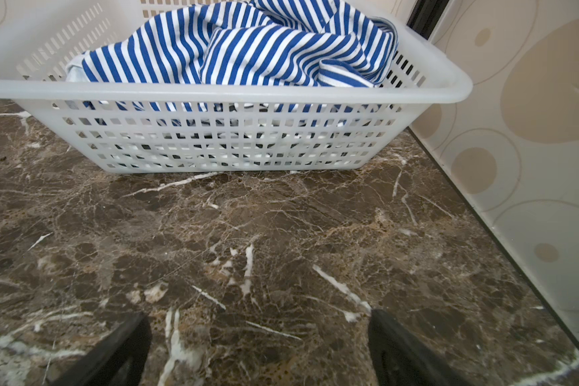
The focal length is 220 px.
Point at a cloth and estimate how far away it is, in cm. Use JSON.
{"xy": [269, 41], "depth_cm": 17.3}
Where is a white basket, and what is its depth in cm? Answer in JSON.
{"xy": [260, 135], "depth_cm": 18.6}
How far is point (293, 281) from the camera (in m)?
0.177
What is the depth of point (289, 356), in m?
0.148
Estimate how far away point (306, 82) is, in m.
0.183
